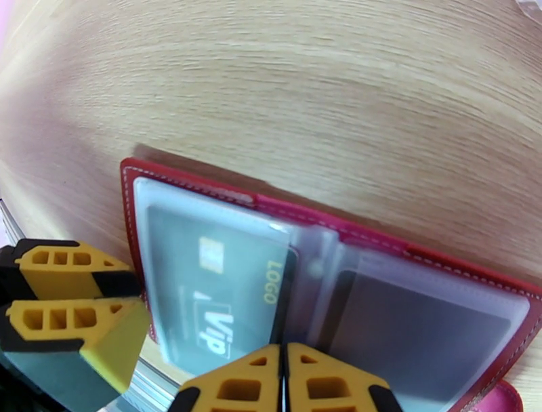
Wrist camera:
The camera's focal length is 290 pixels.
In camera coordinates, the table near (325, 81) has a depth of 65 mm.
From the viewpoint, the spot at (168, 330) is farther than the spot at (222, 371) by approximately 44 mm.
The spot at (95, 233) is farther from the camera than the spot at (385, 320) by 62 mm.
The camera is separated from the card holder near (406, 249) by 68 mm.
Measured from the camera, the spot at (246, 248) is 81 mm away.
Measured from the camera, the spot at (232, 214) is 80 mm away.
Taking depth into account, the table near (325, 81) and the spot at (168, 330) are 116 mm apart.
